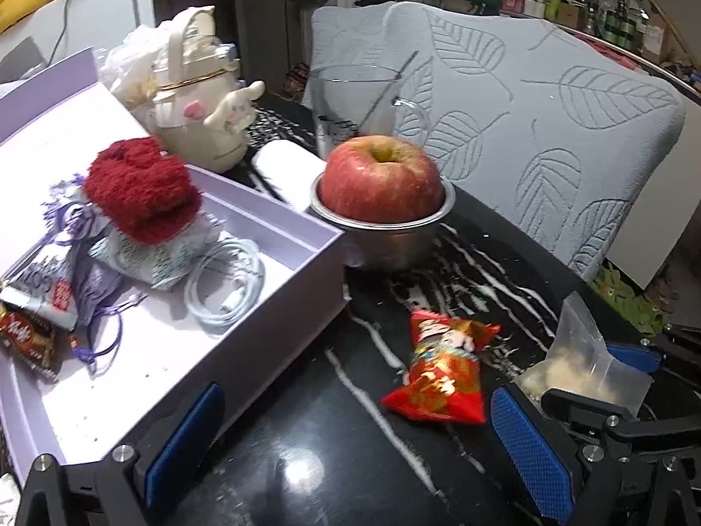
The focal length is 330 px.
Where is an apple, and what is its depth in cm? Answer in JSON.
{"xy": [378, 178], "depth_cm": 17.5}
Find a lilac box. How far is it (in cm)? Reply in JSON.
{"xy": [189, 352], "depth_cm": 18.3}
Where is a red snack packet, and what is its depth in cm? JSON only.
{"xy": [443, 390], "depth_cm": 14.4}
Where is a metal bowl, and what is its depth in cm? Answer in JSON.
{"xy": [372, 246], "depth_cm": 19.7}
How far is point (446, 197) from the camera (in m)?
0.202
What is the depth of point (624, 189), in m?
0.250
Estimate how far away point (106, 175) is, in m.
0.160
